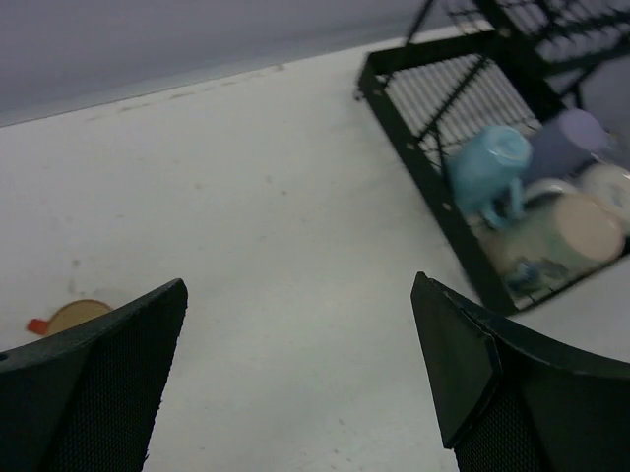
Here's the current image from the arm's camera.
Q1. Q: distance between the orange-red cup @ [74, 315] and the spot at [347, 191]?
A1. 0.346 metres

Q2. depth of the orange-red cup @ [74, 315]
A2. 0.356 metres

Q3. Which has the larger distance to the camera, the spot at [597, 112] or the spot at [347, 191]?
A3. the spot at [597, 112]

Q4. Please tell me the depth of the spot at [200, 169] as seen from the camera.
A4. 0.495 metres

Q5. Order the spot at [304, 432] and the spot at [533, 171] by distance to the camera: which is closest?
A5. the spot at [304, 432]

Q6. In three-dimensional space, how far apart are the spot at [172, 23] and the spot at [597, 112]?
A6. 0.723 metres

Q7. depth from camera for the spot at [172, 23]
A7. 0.481 metres

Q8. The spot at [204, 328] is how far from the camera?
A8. 0.427 metres

